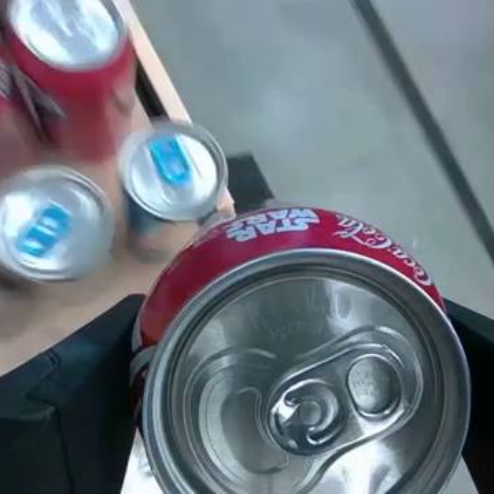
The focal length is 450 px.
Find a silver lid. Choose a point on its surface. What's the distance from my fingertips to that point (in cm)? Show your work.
Where the fingertips would meet: pixel (300, 318), depth ≈ 10.9 cm
Silver lid: pixel (47, 207), depth ≈ 20.5 cm
Forward = object depth − fingertip depth = 20.5 − 10.9 = 9.6 cm
Right of the fingertips ≈ -10.7 cm
Down from the fingertips ≈ -3.4 cm
Total distance = √(forward² + right² + down²) = √(9.6² + (-10.7)² + (-3.4)²) = 14.8 cm
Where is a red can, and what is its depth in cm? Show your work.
Location: (74, 56)
Opposite edges: (29, 80), (133, 80)
Size in the image = 133 − 29 = 104 px
True size ≈ 5.5 cm
Depth = focal length × true size / size in the image = 450 × 5.5 / 104 = 23.8 cm
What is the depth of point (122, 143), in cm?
33.4
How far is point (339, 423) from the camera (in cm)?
7.9
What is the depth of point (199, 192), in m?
0.226
